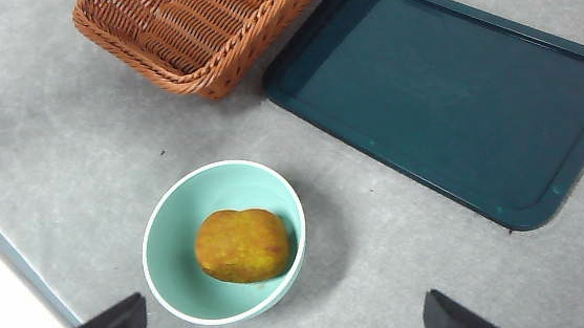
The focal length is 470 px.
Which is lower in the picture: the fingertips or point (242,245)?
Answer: the fingertips
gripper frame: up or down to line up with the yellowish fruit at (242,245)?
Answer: down
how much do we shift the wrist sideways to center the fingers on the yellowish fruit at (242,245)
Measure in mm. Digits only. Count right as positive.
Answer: -31
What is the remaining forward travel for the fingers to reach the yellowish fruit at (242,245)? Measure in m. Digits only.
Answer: 0.194
